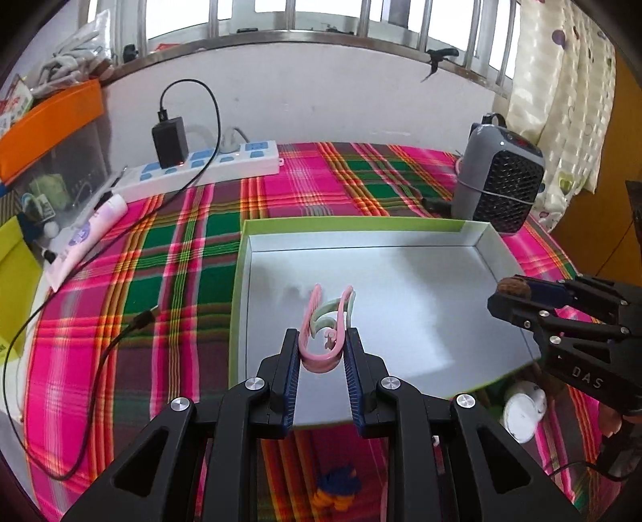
<question>Given the spot at [239, 294] and the spot at [405, 296], return the one closer to the camera. Tell me briefly.</question>
<answer>That's the spot at [239, 294].</answer>
<question>Is it the spot at [134, 341] or the spot at [272, 84] that's farther from the camera? Tell me briefly.</question>
<answer>The spot at [272, 84], by depth.</answer>
<question>I'd like to know how much farther the spot at [357, 70] is than the spot at [423, 372] from where the camera is. Give it in cm. Tell me briefly.</question>
<answer>Depth difference is 20.4 centimetres.</answer>
<question>Tell me how far into the scene the spot at [493, 257] sits, measured from the camera. Give it in cm. Tell me briefly.</question>
<answer>Depth: 20.6 centimetres.</answer>
<question>how far is it the spot at [423, 372] to the spot at [405, 296]
Give it in cm. Tell me briefly.</question>
<answer>About 6.3 centimetres apart.</answer>
